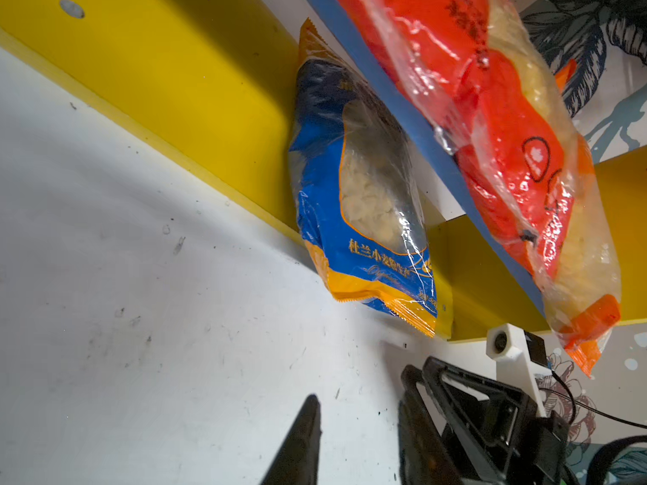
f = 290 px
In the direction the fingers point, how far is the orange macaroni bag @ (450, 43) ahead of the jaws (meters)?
Approx. 0.050 meters.

